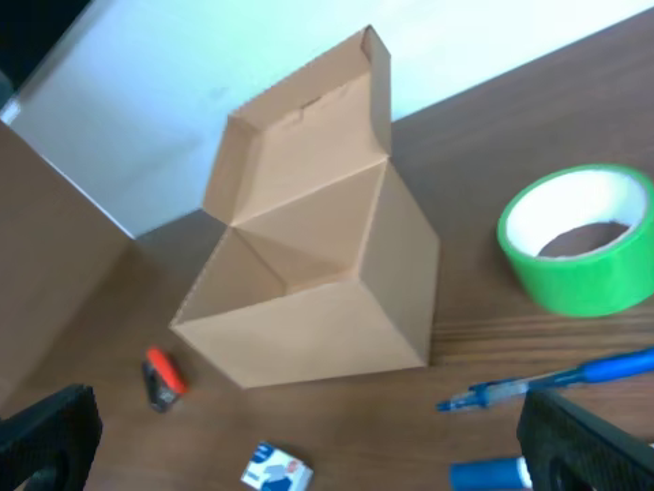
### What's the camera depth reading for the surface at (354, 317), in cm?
Approx. 29.3 cm.

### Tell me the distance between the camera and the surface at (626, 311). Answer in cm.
Approx. 27.0 cm.

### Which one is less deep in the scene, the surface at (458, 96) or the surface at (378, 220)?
The surface at (378, 220).

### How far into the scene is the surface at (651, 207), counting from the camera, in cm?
Approx. 25.1 cm.

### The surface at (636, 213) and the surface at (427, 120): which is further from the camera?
The surface at (427, 120).

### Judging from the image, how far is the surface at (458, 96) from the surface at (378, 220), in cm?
Approx. 35.2 cm.

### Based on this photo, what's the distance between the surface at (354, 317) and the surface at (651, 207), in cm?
Approx. 18.1 cm.

